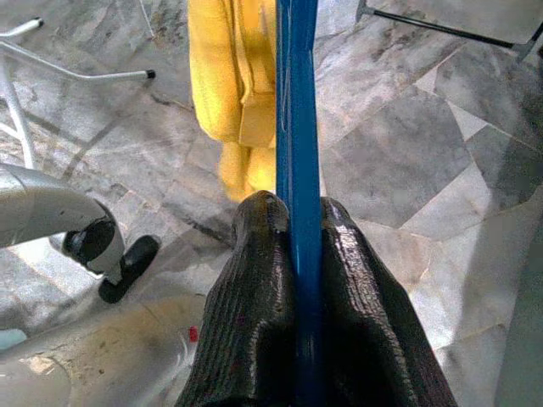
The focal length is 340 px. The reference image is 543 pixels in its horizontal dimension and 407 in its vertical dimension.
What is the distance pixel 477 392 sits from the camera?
0.749m

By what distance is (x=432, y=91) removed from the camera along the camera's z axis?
1022 mm

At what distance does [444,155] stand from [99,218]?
87.5cm

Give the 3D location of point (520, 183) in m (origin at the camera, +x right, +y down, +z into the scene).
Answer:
(0.673, -0.051, 0.917)

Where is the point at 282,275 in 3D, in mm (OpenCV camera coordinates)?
(2, 13, 62)

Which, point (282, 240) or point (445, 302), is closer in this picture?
point (282, 240)

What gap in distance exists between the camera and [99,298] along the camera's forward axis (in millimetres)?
827

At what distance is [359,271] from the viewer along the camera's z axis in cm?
6.3

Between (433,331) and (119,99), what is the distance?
106.0cm

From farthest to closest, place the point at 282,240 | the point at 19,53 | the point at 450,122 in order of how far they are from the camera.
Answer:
1. the point at 450,122
2. the point at 19,53
3. the point at 282,240

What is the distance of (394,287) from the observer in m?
0.063

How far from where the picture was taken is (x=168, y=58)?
42.05 inches

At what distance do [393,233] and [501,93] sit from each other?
571 millimetres

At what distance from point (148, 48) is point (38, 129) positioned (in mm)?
408

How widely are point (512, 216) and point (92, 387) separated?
1.000 meters

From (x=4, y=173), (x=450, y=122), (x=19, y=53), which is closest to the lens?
(x=4, y=173)

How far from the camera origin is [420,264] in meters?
0.848

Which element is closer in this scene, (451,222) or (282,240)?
(282,240)

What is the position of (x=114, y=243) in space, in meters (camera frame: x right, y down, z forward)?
(-0.270, 0.071, 0.582)

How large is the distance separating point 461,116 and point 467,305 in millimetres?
537

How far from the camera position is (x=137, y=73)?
1006 millimetres

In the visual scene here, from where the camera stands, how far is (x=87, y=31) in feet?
3.605

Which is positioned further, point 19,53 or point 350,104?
point 350,104
